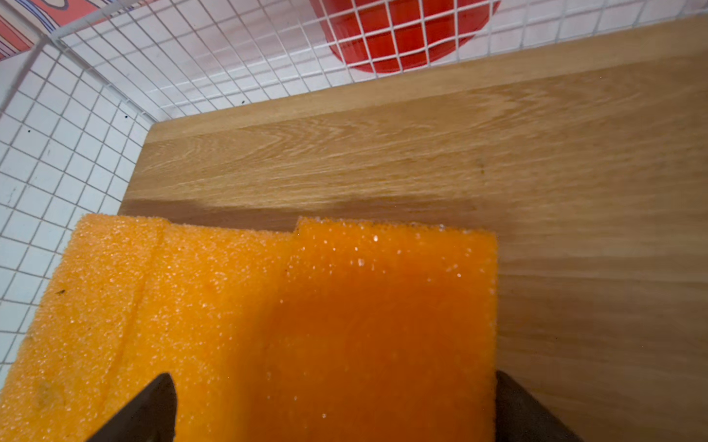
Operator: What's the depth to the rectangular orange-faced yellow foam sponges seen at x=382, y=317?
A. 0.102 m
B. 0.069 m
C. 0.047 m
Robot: A
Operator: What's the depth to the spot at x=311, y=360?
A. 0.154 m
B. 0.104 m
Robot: B
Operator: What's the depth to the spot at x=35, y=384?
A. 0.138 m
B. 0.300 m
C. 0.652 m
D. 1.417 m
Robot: A
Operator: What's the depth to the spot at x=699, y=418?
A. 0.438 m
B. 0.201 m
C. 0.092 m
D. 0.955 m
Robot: C
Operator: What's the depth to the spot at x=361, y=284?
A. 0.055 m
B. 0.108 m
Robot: B
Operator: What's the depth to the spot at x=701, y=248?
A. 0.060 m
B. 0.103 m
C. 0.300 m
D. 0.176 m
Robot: B
